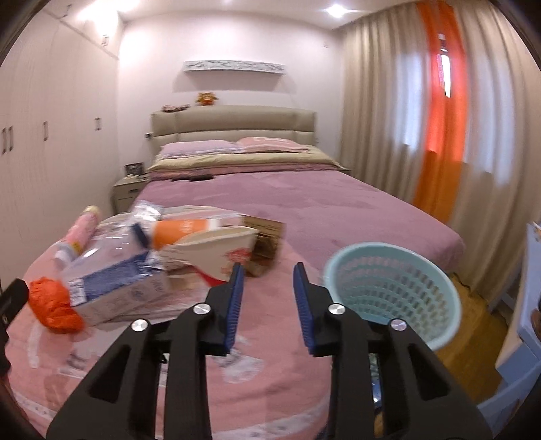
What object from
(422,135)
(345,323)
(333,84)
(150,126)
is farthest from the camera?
(333,84)

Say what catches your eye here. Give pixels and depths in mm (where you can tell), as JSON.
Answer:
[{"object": "light blue basket", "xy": [392, 291], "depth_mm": 403}, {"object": "pink cloth", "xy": [263, 338], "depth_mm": 194}, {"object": "orange plastic bag", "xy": [54, 304]}, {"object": "clear bottle", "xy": [111, 240]}, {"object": "paper cup", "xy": [223, 250], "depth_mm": 238}, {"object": "purple cover", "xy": [304, 203], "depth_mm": 1070}]

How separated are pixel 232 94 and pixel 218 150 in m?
0.92

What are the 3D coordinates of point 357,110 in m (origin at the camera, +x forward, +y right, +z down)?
(2.118, 1.048, -1.319)

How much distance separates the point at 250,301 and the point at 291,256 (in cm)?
10.8

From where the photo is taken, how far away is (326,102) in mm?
2374

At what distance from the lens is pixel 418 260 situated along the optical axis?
0.35 meters

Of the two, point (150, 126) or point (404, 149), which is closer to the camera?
point (404, 149)

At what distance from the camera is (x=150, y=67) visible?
1.56 meters

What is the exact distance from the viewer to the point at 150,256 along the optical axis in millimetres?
219

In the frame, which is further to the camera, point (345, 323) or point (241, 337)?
point (241, 337)

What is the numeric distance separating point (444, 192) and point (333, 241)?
135.2 cm

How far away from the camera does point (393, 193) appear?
6.078ft

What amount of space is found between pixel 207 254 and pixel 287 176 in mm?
1406

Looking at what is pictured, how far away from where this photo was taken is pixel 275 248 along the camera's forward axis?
0.30 metres

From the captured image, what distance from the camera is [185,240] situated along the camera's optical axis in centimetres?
22.9

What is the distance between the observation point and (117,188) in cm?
170.0

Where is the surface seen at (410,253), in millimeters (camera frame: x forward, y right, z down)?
(367, 298, 72)
